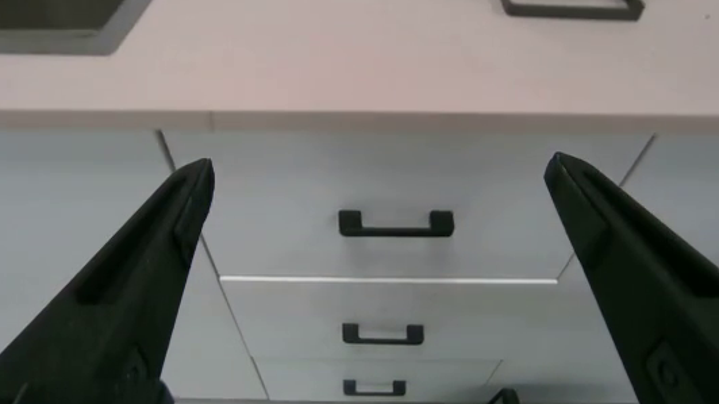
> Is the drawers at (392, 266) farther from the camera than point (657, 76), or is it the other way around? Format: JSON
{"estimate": "drawers at (392, 266)"}
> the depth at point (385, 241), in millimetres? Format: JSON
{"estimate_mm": 401}
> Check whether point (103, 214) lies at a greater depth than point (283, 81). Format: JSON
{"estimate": true}
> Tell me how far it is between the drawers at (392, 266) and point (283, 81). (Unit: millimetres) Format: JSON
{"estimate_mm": 219}
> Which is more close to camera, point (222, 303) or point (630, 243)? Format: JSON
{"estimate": "point (630, 243)"}
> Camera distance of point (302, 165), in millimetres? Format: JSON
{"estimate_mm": 324}
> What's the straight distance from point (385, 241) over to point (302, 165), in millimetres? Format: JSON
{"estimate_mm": 119}
